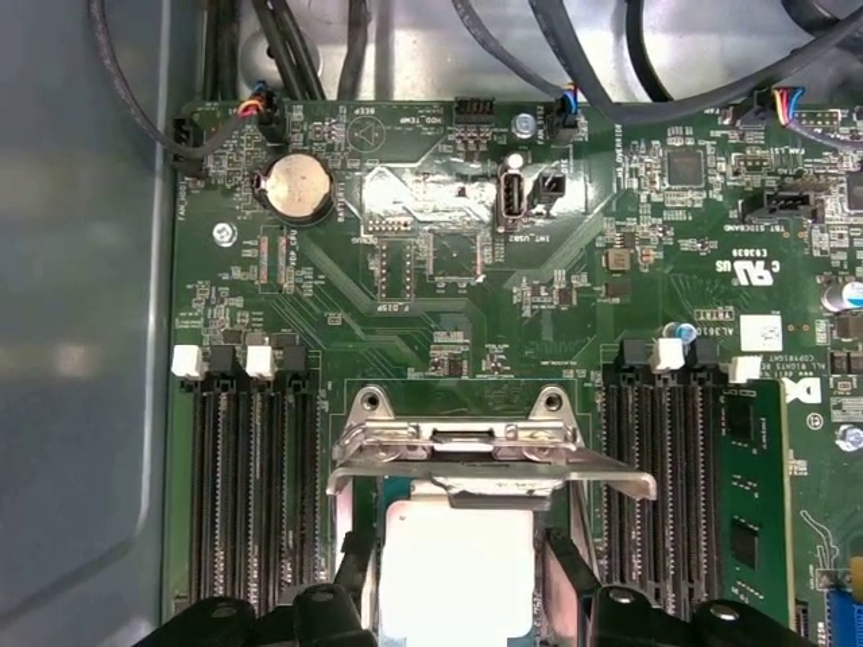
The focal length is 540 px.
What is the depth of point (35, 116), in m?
0.111
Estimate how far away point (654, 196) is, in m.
0.170
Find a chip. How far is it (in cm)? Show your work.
Position in the image: (684, 162)
Edge pixels: (685, 148), (685, 186)
Apparent size = 186 − 148 = 38 px
Real size ≈ 1.2 cm
Distance from the camera = focal length × real size / apparent size = 540 × 1.2 / 38 = 17.1 cm
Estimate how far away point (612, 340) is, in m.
0.166
